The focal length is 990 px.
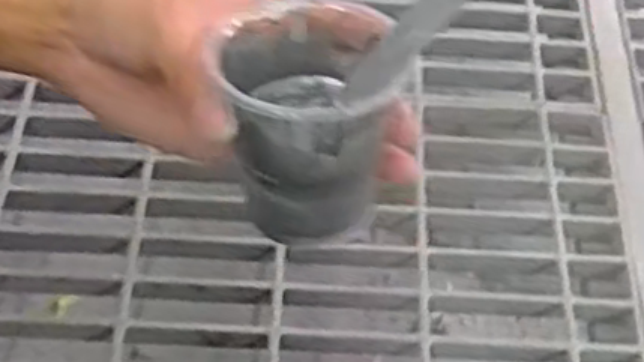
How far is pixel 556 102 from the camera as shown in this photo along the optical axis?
905 millimetres

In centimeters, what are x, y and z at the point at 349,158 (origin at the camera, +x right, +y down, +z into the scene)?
(1.0, -0.8, 37.2)

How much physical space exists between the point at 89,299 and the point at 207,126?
44.1 centimetres

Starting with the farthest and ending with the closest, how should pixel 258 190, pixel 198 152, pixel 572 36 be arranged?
pixel 572 36 > pixel 198 152 > pixel 258 190

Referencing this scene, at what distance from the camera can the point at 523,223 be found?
2.714ft

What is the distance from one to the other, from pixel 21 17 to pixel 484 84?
58.8 centimetres

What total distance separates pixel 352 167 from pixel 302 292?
1.343 feet

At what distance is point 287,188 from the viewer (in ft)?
1.227

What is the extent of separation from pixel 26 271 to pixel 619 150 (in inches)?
20.18

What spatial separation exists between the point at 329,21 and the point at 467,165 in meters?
0.492

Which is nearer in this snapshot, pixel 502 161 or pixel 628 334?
pixel 628 334

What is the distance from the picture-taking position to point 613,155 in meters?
0.876

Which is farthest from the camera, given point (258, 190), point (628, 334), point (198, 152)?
point (628, 334)

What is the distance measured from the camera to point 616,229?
0.824 m

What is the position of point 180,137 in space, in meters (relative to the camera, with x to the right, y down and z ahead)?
(-0.059, -0.018, 0.420)

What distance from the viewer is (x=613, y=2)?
98.9 centimetres

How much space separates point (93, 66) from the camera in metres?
0.420

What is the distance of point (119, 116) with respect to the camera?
0.427 metres

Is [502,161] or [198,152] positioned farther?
[502,161]

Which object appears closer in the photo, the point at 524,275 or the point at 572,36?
the point at 524,275

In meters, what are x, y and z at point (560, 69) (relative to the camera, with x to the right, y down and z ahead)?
(0.226, -0.105, 0.934)

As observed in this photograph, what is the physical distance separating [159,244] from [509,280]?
0.931ft

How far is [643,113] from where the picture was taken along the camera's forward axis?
0.907 meters
